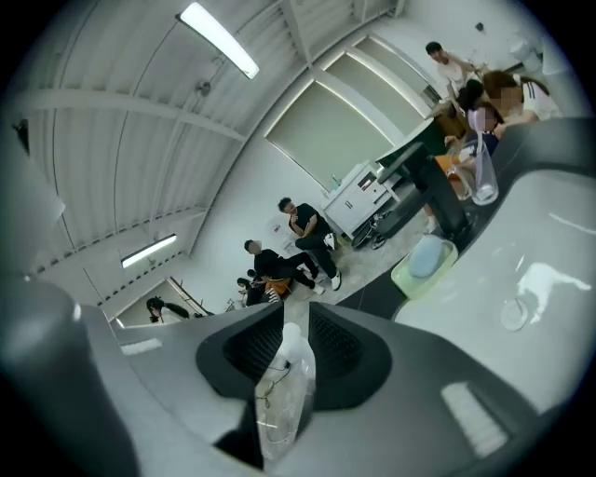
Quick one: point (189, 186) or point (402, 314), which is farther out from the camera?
point (189, 186)
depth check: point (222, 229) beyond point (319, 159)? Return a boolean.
true
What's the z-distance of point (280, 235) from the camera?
approximately 9.0 feet
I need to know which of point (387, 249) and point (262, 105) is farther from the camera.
point (262, 105)
